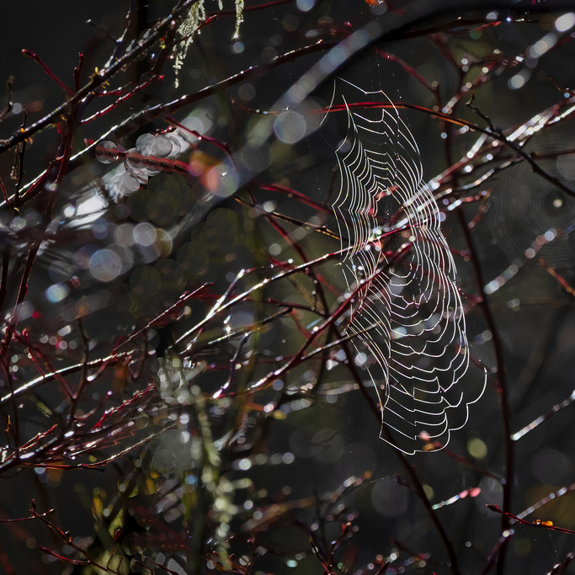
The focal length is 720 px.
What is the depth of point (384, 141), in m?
0.482
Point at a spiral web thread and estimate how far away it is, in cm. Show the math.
Position in the image: (400, 284)
Edge pixels: (366, 93), (431, 446)
Size in pixels = √((431 - 366)² + (446 - 93)²) = 359 px
Real size ≈ 26.0 cm
Depth = focal length × real size / size in pixels = 720 × 26.0 / 359 = 52.1 cm
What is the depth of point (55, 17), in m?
0.708
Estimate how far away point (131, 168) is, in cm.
39.3
